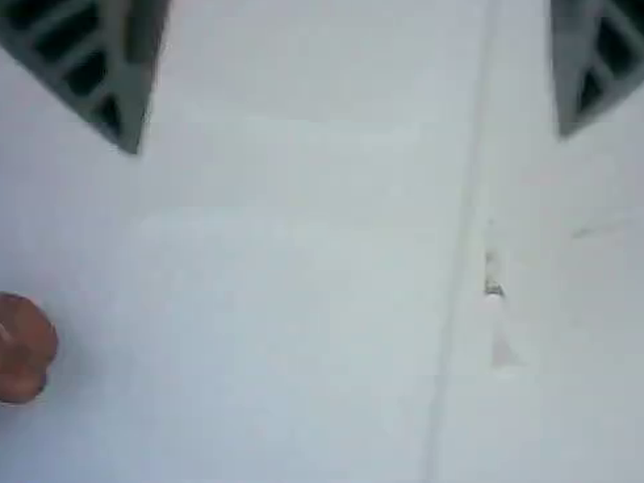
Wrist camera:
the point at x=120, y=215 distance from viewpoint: 9in
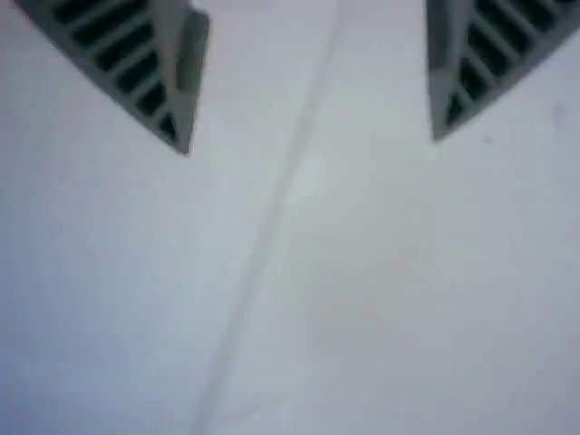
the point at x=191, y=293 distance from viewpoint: 7in
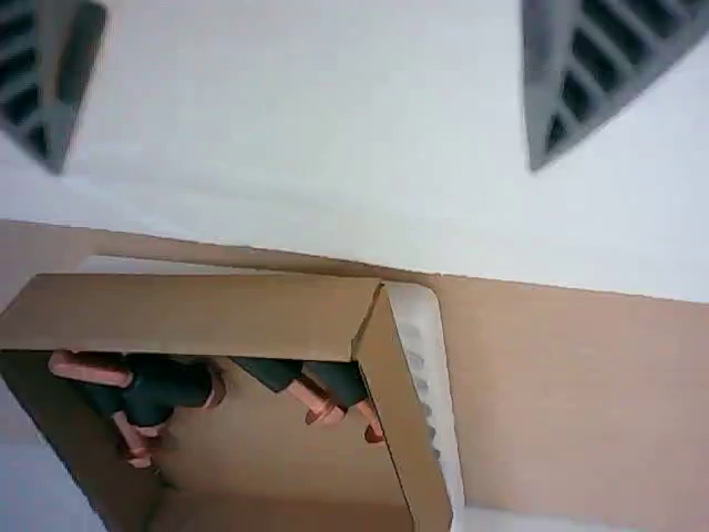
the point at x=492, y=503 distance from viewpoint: 12in
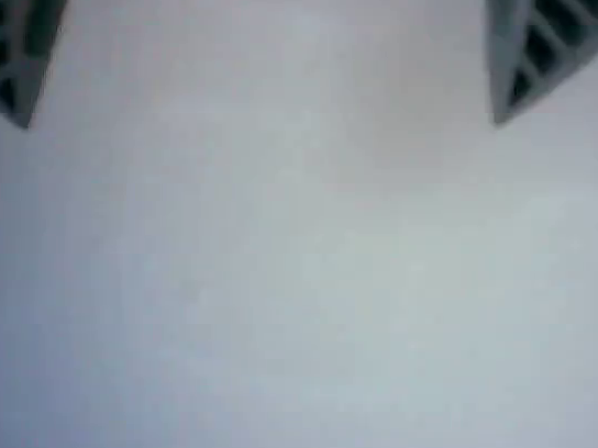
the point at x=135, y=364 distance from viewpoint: 6in
